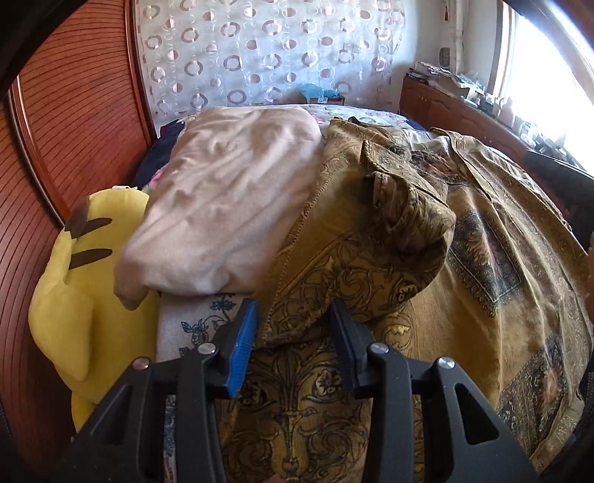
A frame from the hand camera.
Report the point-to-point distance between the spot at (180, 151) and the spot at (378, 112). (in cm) 145
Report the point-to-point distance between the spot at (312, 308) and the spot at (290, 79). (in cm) 205
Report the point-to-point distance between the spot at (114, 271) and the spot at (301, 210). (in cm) 14
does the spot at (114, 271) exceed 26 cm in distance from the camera no
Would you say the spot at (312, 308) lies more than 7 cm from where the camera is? yes
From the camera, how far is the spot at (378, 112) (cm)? 123
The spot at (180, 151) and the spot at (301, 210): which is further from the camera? spot at (180, 151)
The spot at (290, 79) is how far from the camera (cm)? 156
